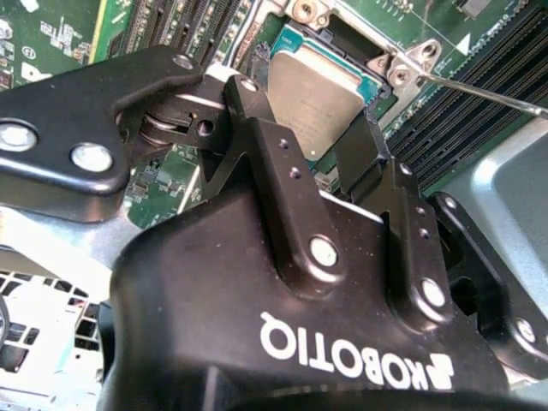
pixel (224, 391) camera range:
4.5 cm.
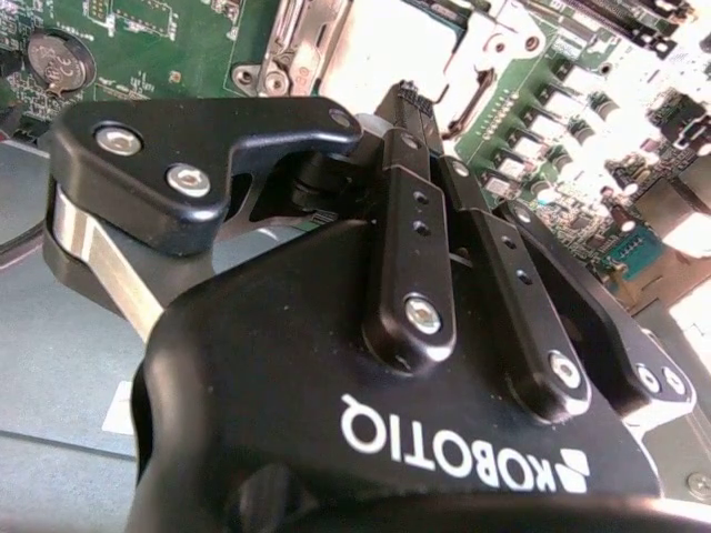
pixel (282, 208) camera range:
10.4 cm.
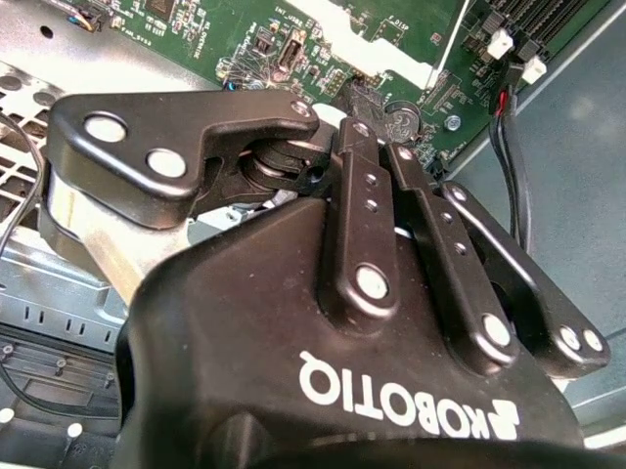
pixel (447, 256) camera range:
7.8 cm.
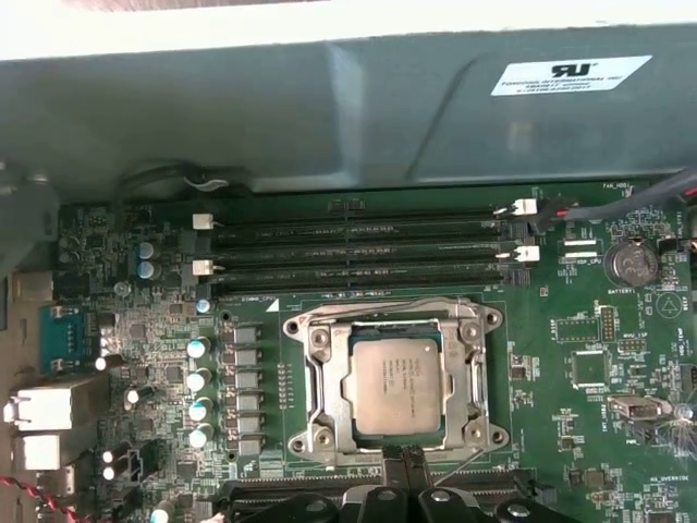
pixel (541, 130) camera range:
13.6 cm.
